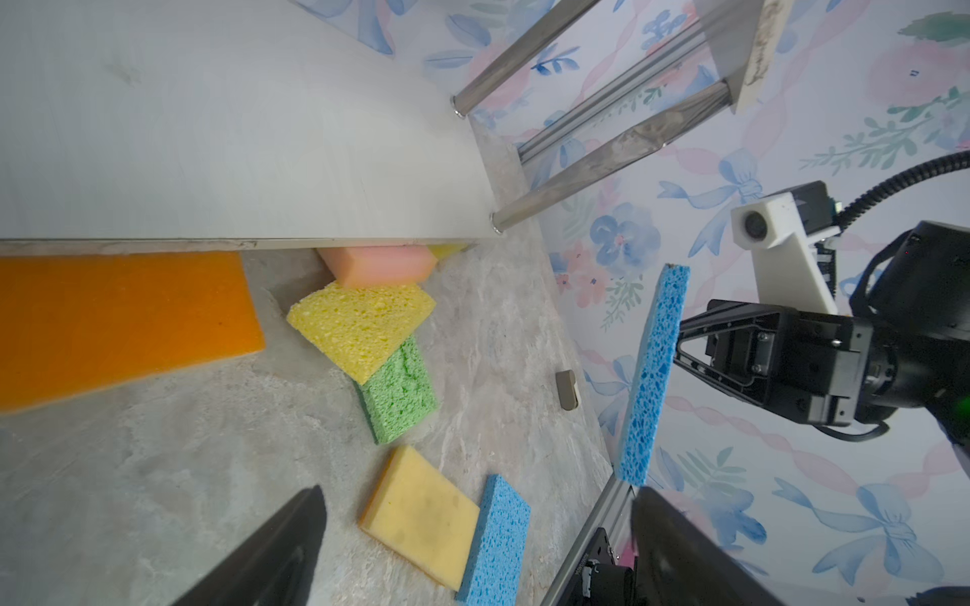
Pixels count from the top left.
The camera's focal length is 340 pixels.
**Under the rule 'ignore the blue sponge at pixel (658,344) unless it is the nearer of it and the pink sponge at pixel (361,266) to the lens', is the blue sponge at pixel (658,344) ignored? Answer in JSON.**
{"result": "no"}

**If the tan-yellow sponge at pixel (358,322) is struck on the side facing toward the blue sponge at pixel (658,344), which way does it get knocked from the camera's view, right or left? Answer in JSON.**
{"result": "left"}

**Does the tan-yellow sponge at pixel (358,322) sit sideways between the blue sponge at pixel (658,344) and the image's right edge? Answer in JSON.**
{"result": "no"}

